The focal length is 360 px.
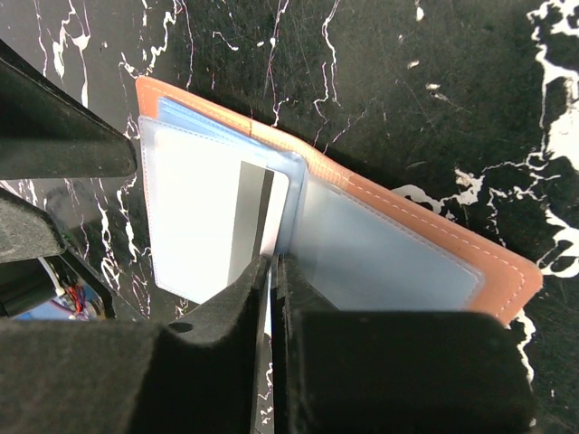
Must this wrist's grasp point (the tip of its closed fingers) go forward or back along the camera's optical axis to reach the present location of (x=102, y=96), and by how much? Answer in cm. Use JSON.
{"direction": "forward", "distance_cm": 4.3}

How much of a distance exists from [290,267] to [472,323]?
3.58 inches

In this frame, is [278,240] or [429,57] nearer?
[429,57]

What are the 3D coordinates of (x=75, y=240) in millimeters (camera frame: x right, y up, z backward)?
(-194, -18, -320)

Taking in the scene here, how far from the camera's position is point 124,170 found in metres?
0.148

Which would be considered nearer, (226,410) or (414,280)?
(226,410)

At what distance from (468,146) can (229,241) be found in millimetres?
98

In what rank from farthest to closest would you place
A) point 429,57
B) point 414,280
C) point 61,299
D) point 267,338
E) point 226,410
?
point 61,299 → point 267,338 → point 414,280 → point 429,57 → point 226,410

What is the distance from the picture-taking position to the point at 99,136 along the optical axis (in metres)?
0.140

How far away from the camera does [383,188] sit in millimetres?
110

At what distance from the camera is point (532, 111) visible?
81mm

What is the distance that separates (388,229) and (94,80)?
0.581ft

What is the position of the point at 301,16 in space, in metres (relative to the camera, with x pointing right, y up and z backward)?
(0.003, 0.061, -0.106)

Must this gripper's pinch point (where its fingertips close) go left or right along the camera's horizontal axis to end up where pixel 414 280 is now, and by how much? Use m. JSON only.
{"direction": "right", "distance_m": 0.047}

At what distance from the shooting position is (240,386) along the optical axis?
77mm

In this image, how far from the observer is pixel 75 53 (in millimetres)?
192

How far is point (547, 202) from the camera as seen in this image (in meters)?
0.087

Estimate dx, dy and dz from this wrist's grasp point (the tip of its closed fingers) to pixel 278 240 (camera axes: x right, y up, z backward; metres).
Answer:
(0.003, 0.009, 0.009)

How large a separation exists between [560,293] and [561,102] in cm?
4.9

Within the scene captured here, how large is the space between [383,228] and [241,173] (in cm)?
5.5

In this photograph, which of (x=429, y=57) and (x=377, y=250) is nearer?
(x=429, y=57)

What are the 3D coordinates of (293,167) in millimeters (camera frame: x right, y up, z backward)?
(1, 18, -122)

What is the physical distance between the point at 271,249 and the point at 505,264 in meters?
0.081

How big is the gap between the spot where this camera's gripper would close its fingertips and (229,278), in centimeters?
2.6

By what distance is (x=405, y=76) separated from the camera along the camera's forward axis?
95 millimetres

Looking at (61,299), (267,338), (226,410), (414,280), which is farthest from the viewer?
(61,299)

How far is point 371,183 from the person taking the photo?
4.39 inches
